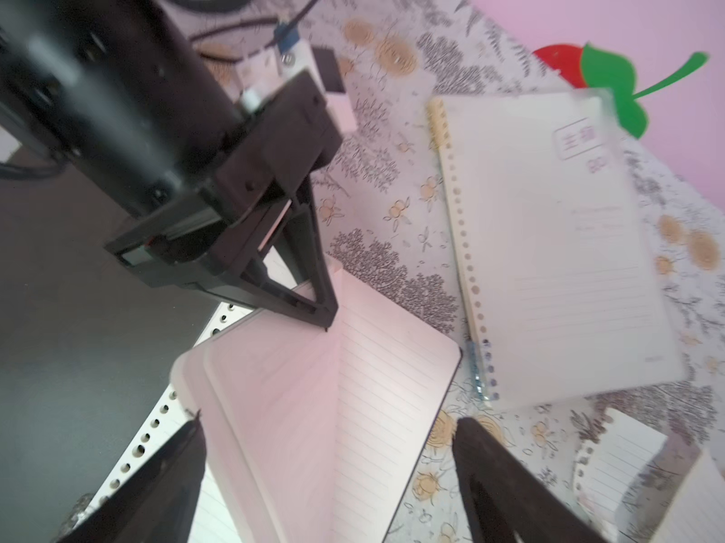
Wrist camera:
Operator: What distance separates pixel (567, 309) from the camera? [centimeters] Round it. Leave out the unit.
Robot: 30
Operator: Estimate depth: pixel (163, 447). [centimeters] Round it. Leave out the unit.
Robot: 8
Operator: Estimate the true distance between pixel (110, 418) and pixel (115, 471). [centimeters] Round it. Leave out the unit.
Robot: 3
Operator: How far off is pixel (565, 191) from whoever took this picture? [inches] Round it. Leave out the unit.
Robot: 13
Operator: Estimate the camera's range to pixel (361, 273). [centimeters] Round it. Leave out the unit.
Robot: 25
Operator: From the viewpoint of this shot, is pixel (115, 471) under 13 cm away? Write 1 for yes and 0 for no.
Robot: 0
